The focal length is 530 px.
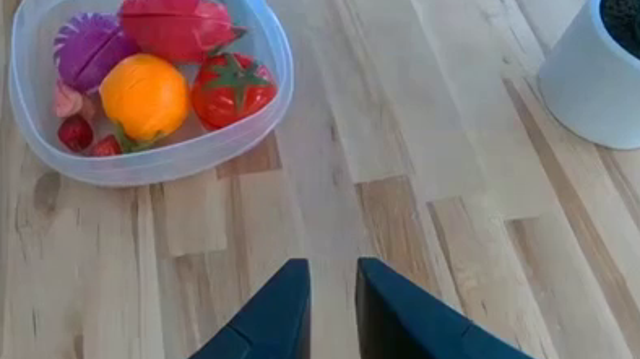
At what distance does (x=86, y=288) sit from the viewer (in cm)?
30.9

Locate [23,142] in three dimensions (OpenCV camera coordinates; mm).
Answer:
(-205, -26, 351)

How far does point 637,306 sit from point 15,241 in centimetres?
39.2

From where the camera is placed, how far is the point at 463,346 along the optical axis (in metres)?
0.069

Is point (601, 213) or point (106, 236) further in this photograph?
point (601, 213)

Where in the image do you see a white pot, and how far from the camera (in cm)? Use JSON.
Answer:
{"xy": [631, 67], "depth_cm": 33.8}

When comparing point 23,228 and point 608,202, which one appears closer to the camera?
point 23,228

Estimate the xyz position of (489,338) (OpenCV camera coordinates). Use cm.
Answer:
(2.3, 2.1, 7.1)

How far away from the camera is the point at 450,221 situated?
0.355m

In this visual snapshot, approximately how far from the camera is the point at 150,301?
30.9cm

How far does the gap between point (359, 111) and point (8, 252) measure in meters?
0.254

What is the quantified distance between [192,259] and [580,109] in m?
0.286

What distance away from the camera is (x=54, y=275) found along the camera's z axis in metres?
0.310

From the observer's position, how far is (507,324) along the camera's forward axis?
0.326 meters

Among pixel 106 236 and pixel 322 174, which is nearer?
pixel 106 236

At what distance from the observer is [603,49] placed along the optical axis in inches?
13.60

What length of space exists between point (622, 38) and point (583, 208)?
0.375 ft

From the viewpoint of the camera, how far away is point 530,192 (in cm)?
37.3
